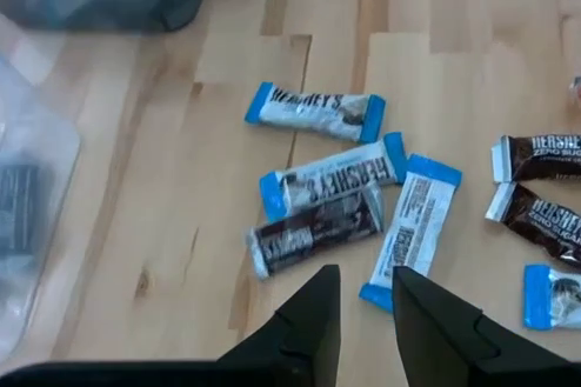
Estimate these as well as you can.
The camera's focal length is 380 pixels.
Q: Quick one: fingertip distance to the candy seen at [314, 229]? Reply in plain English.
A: Measured at the fingertips, my distance to the candy seen at [314, 229] is 4.6 inches.
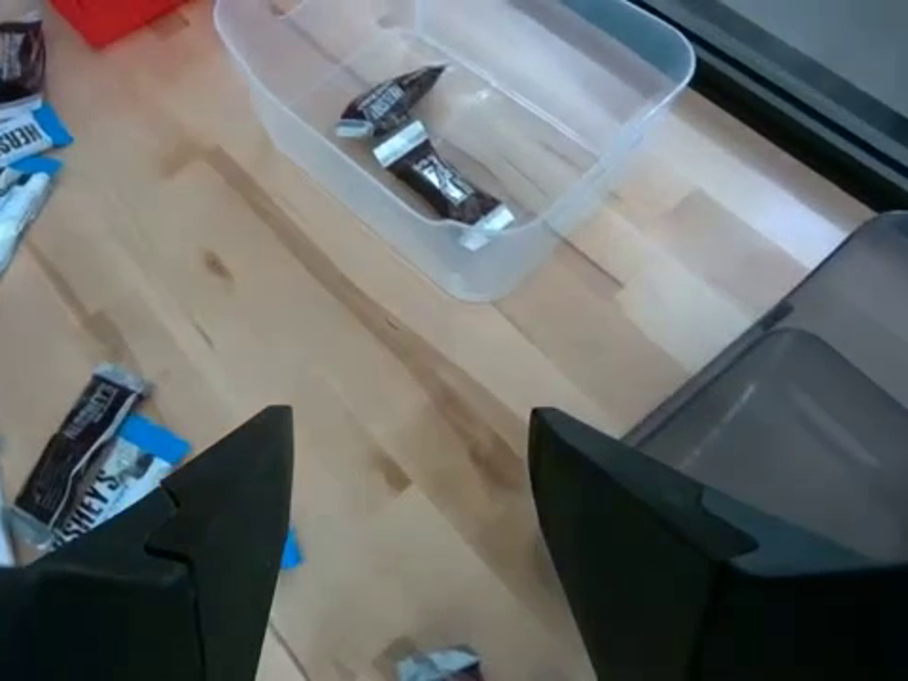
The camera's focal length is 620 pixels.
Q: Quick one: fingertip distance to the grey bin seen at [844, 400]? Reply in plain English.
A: Measured at the fingertips, my distance to the grey bin seen at [844, 400] is 10.4 inches.
